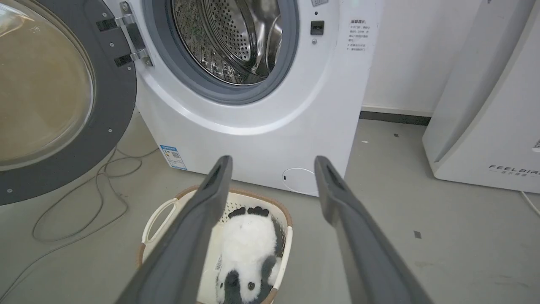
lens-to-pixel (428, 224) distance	567 mm.
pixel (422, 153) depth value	775 mm.
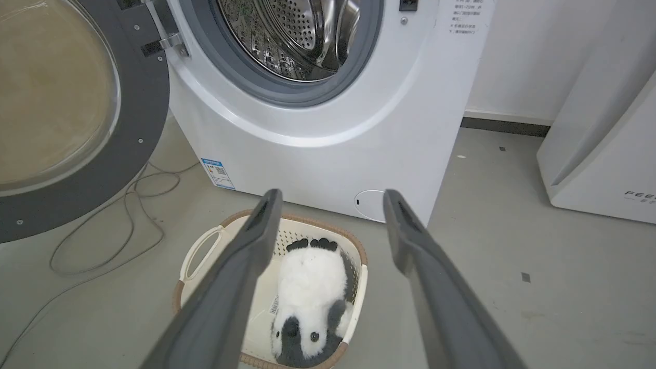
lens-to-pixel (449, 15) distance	293 mm.
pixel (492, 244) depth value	594 mm.
